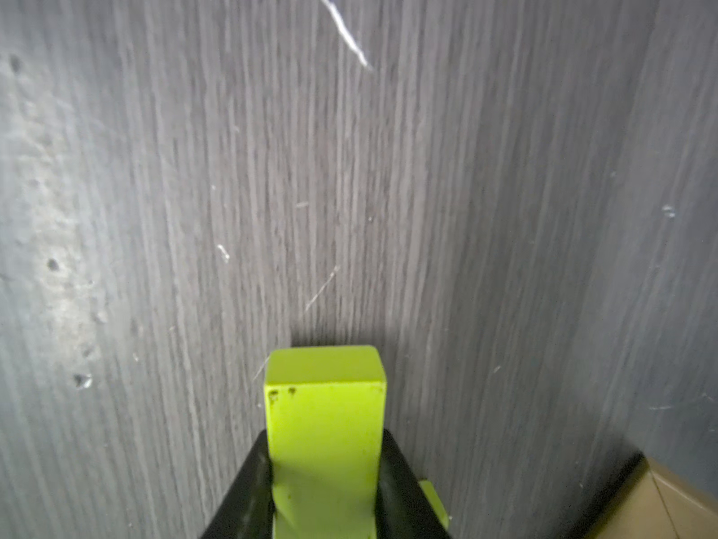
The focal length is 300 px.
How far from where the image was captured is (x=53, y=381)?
0.074m

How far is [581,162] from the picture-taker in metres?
0.097

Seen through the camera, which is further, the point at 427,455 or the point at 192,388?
the point at 427,455

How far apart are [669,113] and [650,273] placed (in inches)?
1.87

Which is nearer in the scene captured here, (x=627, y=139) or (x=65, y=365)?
(x=65, y=365)

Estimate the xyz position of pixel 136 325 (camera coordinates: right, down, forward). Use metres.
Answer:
(-0.061, 0.014, 0.076)

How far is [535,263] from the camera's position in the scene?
0.102 metres

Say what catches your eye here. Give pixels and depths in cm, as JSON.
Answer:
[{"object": "lime green block", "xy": [325, 421], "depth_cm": 7.3}]

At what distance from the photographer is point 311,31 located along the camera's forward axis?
7.1cm

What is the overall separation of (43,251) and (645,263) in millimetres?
180

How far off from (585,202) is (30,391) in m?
0.169

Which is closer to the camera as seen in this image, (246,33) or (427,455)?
(246,33)

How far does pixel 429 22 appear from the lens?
0.252 feet

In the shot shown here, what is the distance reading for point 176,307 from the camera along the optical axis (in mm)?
78

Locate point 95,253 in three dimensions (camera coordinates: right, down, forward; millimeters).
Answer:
(-66, -4, 70)

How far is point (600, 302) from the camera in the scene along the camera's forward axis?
112mm

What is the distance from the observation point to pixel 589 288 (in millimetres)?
109

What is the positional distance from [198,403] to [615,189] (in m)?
0.142
